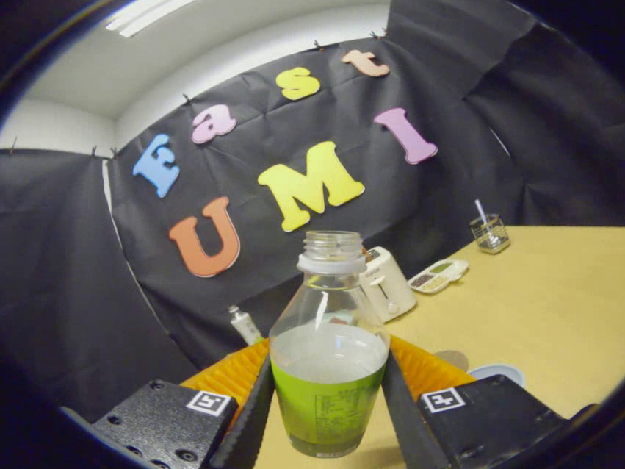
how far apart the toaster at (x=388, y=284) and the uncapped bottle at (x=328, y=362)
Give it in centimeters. roughly 43.9 cm
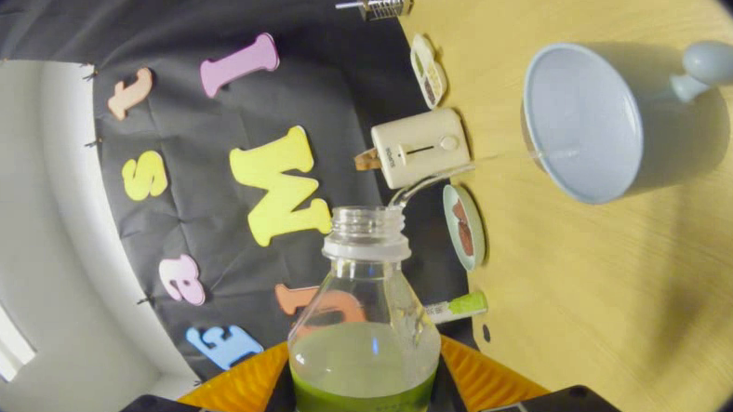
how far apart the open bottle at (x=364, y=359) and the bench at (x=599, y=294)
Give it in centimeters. roughly 28.5 cm
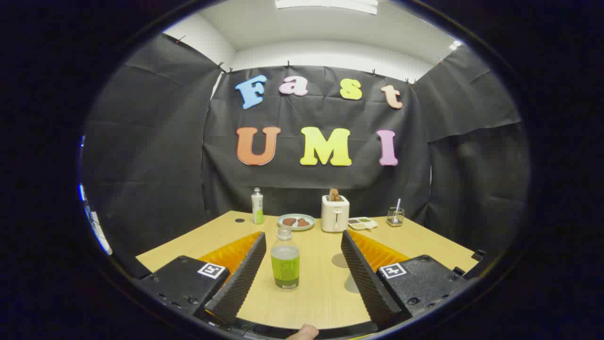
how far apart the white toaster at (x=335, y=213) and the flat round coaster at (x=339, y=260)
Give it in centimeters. roughly 27.0 cm
